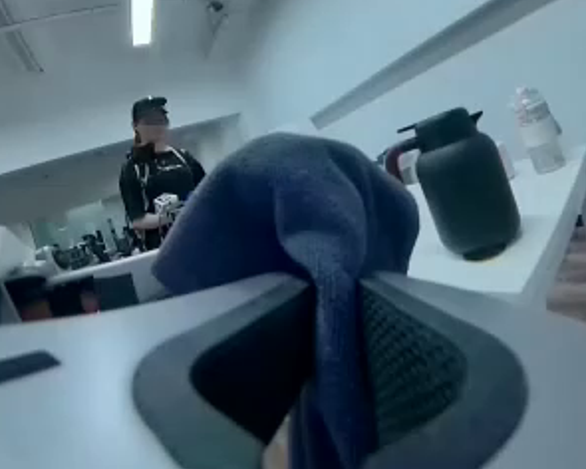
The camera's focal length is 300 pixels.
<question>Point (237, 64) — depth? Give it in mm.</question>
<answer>around 4117 mm</answer>
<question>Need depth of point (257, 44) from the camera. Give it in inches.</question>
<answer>around 133.6 in</answer>
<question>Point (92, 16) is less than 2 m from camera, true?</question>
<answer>no</answer>
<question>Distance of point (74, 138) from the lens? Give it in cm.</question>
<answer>around 343.6 cm</answer>
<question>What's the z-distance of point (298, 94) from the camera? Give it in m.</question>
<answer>around 3.109 m</answer>
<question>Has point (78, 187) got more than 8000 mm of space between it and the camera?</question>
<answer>no</answer>
